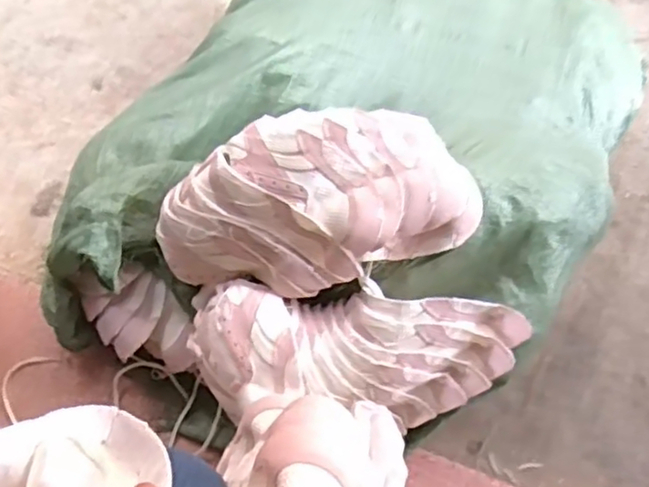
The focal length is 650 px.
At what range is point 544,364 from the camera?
1.041 metres

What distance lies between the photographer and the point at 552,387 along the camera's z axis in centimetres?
101.5

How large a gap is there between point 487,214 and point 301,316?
26.8cm

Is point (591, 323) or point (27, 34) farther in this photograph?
point (27, 34)

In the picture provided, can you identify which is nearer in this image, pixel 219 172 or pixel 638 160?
pixel 219 172

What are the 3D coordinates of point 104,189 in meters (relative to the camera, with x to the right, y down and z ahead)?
(-0.274, -0.067, 0.807)

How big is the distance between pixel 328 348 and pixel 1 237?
2.205 feet

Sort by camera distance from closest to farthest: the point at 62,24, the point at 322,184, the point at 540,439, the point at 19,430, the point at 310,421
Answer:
the point at 19,430 < the point at 310,421 < the point at 322,184 < the point at 540,439 < the point at 62,24

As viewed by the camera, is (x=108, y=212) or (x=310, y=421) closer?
(x=310, y=421)

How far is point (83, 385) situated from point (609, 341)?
822 millimetres

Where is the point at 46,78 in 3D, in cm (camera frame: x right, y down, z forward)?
(-58.7, -34.7, 136.9)

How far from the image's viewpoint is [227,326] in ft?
2.469

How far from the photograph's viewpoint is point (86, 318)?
0.889 m

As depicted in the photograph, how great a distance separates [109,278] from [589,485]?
73.0cm

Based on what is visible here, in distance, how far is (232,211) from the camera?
0.755 meters

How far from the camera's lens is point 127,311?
875mm

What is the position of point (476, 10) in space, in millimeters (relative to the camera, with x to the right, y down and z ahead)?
(232, -356, 1009)

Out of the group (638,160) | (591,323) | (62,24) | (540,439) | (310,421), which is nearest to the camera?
(310,421)

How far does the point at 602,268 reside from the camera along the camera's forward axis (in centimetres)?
116.0

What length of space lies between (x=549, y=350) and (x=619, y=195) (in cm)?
41.5

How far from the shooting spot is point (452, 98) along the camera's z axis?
93.0 centimetres

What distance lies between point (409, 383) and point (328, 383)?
0.096m

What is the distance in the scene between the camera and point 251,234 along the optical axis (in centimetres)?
74.7
